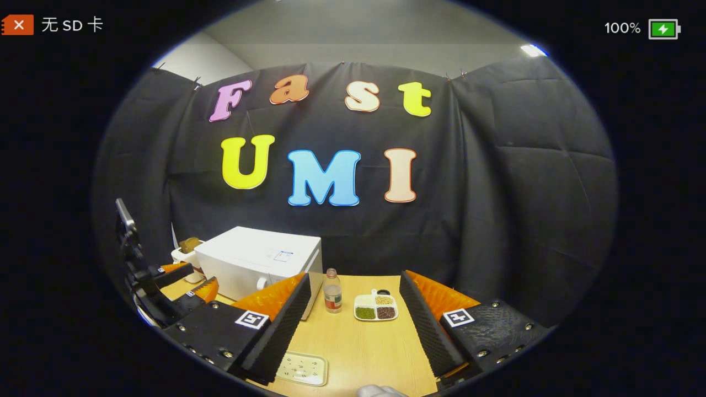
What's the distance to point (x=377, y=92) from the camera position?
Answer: 78.1 cm
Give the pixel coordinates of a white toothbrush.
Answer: Not visible
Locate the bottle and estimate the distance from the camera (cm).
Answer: (x=332, y=298), 48.2 cm
